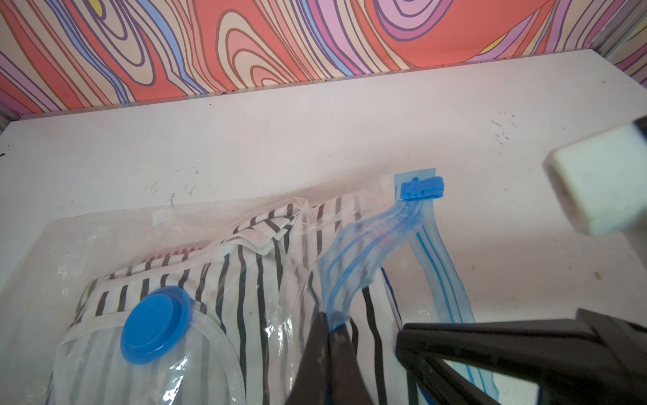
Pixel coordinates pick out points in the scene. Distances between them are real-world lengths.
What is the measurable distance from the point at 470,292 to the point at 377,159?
0.614 ft

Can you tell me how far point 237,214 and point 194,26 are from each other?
0.984ft

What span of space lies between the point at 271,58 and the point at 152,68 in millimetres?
207

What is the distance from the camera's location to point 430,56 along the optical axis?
0.454 metres

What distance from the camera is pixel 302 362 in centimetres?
6.8

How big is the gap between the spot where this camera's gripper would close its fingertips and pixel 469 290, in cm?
21.2

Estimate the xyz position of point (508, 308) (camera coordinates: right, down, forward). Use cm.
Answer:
(18.5, 10.3, 22.6)

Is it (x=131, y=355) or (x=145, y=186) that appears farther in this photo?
(x=145, y=186)

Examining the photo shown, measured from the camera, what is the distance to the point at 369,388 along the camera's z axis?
0.157 m

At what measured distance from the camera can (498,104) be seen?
38.2cm

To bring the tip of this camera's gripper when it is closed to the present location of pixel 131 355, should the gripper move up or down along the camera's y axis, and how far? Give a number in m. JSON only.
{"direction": "down", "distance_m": 0.062}

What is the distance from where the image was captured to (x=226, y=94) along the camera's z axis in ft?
1.406

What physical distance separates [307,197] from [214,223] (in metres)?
0.121

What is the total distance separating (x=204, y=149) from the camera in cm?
34.8

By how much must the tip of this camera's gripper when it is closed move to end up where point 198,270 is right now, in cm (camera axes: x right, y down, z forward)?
(-12.3, 1.6, 12.7)

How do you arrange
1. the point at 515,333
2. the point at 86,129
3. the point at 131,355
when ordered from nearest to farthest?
the point at 515,333, the point at 131,355, the point at 86,129

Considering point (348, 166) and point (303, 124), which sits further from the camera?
point (303, 124)

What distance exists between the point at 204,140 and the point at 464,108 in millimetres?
428

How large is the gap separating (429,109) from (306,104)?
20.9cm

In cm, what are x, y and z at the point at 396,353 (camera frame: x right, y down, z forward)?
(4.3, 8.5, 13.3)

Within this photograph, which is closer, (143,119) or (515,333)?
(515,333)

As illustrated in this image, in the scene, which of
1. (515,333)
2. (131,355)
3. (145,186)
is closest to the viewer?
(515,333)

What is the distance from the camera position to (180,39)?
0.371m

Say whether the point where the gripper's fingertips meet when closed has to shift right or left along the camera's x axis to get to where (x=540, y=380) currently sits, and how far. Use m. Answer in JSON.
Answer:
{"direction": "right", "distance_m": 0.082}

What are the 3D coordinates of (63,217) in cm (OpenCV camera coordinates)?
(-33.8, 2.3, 29.2)

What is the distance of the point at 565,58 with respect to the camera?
0.442 m

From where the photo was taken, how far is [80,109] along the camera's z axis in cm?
41.4
